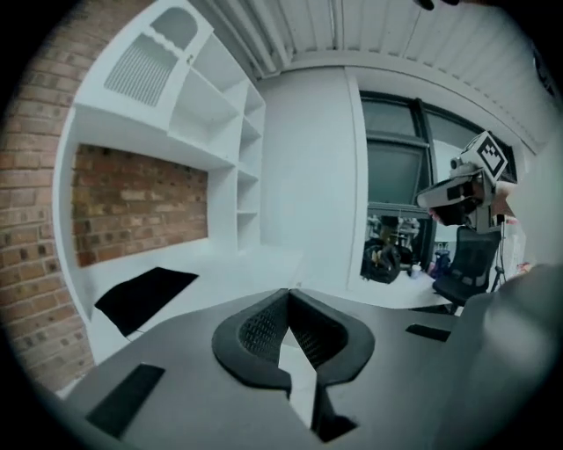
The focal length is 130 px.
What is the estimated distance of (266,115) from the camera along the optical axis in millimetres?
1193

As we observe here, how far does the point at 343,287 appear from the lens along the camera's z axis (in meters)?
1.180

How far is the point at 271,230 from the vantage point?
51.19 inches

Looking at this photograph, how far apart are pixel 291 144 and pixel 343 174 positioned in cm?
56.1

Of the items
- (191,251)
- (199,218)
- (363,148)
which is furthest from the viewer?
(363,148)

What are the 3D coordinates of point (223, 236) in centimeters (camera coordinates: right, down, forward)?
(-36.3, 7.6, 75.2)

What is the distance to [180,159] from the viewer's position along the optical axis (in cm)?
52.1

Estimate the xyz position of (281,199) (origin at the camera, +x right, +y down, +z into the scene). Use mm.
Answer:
(-28, -229, 1243)

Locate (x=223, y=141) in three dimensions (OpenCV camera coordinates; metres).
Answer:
(-0.362, -0.495, 0.678)

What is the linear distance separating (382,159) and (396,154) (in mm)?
214

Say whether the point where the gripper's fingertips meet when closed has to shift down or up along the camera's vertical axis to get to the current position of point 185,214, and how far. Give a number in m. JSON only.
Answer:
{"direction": "up", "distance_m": 0.115}

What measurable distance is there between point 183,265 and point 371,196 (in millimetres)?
1868

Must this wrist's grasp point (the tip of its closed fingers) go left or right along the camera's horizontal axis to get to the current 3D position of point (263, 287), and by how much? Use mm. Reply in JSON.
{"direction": "left", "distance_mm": 81}

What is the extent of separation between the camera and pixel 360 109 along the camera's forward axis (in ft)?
3.151

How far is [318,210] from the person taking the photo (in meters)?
1.170

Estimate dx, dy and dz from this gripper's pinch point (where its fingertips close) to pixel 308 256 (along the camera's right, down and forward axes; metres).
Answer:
(0.223, 0.253, 1.128)

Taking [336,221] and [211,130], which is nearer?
[211,130]

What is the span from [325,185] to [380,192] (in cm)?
84.5

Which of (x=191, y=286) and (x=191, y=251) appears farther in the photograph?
(x=191, y=251)

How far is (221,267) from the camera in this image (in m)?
0.573

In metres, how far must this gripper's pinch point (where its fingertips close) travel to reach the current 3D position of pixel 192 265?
0.637

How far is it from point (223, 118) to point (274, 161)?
0.639 metres

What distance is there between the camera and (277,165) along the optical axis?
121.6 centimetres

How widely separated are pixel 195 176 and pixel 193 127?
30.0cm

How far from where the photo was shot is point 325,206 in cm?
115.1

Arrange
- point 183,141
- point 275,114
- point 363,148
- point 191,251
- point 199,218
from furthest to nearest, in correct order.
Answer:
point 275,114 → point 363,148 → point 199,218 → point 191,251 → point 183,141

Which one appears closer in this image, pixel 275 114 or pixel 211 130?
pixel 211 130
